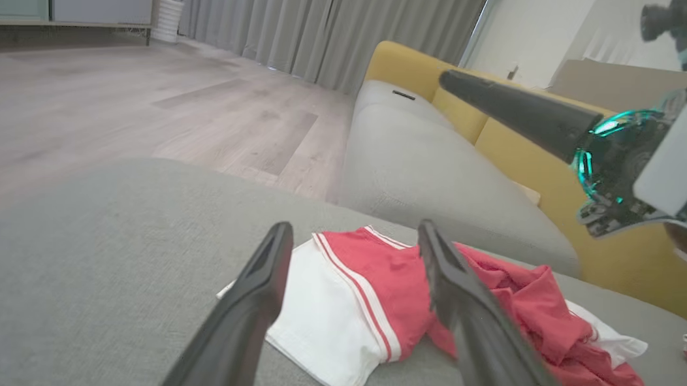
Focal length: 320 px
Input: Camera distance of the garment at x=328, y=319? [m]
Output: 0.26
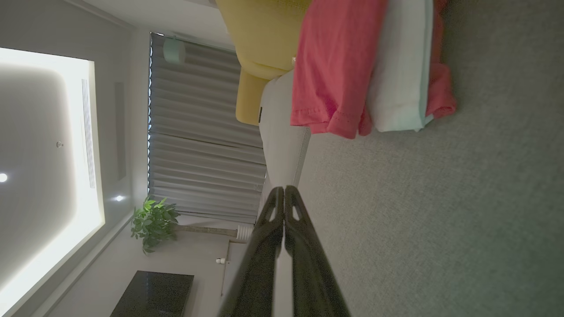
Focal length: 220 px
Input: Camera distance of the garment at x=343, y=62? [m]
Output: 0.15
